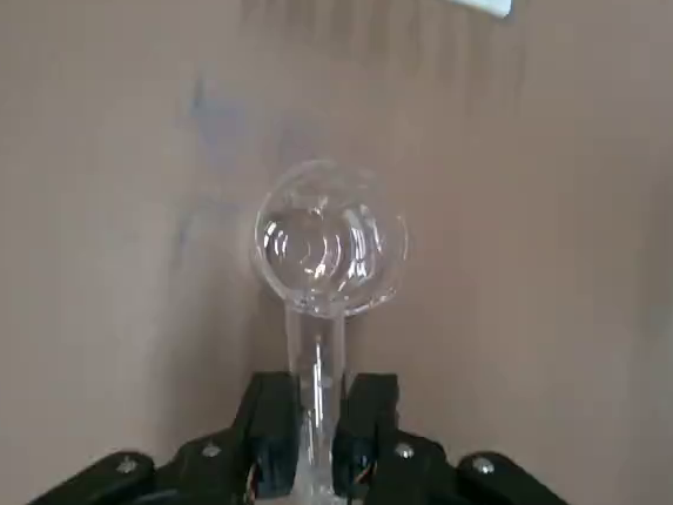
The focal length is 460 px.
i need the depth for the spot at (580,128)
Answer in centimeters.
38.2 centimeters

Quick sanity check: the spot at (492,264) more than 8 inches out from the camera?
yes

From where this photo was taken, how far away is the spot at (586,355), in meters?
0.368 meters

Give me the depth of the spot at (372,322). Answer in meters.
0.325 meters

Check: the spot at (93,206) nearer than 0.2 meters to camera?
no

